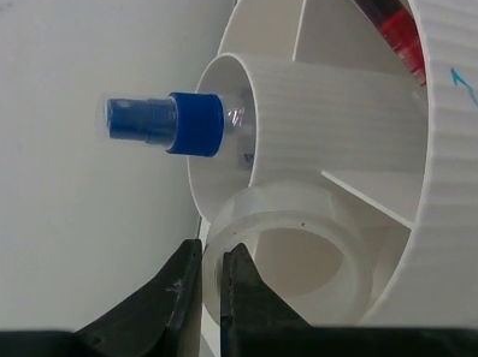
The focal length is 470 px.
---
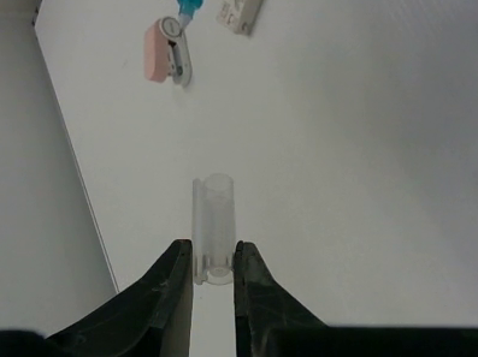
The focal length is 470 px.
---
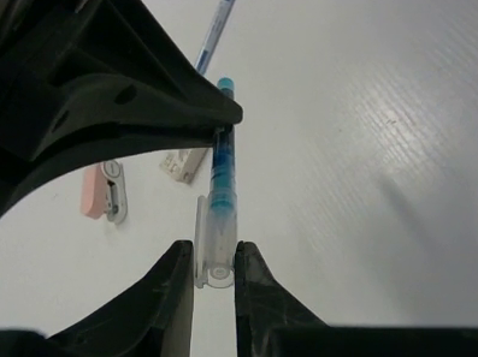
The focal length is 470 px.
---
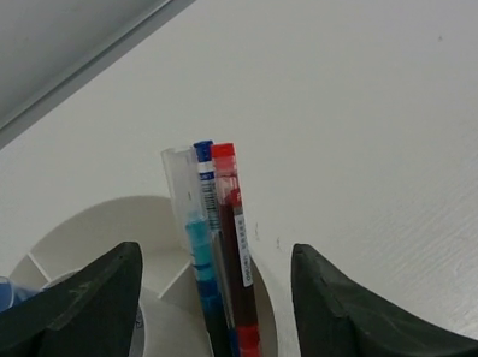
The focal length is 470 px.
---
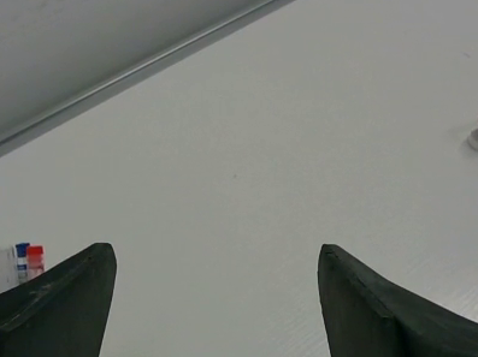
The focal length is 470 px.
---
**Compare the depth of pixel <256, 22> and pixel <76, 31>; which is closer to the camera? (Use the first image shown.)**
pixel <256, 22>

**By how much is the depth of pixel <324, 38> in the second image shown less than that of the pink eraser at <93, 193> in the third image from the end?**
4.5 inches

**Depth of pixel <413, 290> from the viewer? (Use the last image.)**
14.0 inches

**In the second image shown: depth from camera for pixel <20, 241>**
26.6 inches

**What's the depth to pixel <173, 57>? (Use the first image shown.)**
19.1 inches

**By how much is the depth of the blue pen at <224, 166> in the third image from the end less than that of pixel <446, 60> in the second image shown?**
3.8 inches

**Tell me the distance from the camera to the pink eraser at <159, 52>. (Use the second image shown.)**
17.9 inches

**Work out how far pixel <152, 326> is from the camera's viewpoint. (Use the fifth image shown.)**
14.0 inches

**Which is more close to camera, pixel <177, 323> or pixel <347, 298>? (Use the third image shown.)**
pixel <177, 323>

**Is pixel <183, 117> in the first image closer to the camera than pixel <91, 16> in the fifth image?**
yes

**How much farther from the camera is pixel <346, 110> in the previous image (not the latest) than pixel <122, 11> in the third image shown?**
5.2 inches

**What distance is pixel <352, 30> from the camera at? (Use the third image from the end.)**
14.0 inches

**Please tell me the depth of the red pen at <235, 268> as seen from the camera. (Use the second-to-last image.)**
7.3 inches

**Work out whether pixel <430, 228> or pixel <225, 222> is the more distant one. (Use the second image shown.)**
pixel <430, 228>

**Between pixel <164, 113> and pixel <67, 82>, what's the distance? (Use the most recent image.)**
5.4 inches

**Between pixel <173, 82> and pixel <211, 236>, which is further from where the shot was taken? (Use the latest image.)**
pixel <173, 82>

